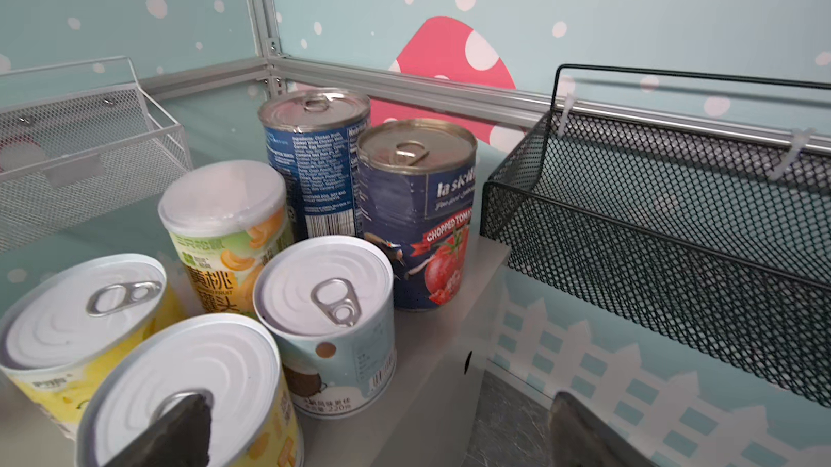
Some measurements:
Question: the short silver-lidded can @ (316,121) less than 0.1 meters from the end effector fingertips
Return a boolean.
Answer: false

Question: Current distance from fingertips to the tin @ (323,286)?
Answer: about 0.098 meters

Question: Estimate how far the yellow can @ (93,312) sits to the left or right of the gripper tips.
Answer: left by 0.143 meters

Question: how far in front of the tool tip is the yellow can @ (93,312), along the approach
Answer: about 0.077 meters

